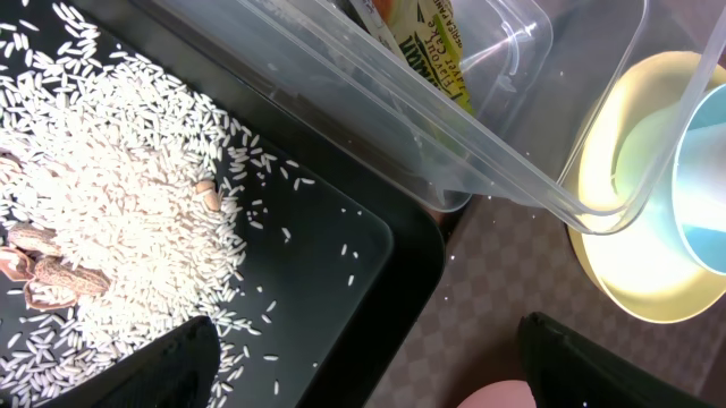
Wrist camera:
the black tray at 340,244 lateral position vs fingertips - left by 13 millimetres
jaw tips to the black tray at 340,244 forward along the tool axis - 99 millimetres
